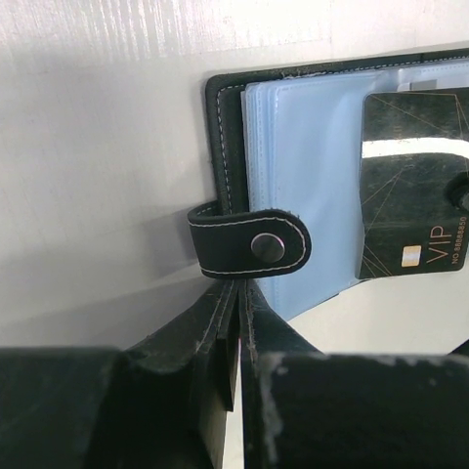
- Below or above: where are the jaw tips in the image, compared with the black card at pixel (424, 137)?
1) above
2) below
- 2
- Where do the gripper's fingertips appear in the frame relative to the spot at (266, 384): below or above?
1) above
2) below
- 1
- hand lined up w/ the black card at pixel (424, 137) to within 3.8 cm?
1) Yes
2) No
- 2
